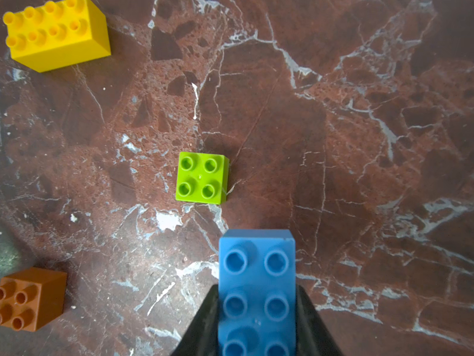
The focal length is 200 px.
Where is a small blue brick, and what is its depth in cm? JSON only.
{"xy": [256, 279], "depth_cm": 8.0}
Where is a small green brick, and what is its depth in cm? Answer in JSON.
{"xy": [203, 168], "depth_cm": 13.8}
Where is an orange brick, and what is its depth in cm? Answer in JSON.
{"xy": [29, 292], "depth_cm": 13.9}
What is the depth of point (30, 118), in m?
0.166
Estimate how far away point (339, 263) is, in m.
0.149
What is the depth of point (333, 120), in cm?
15.3
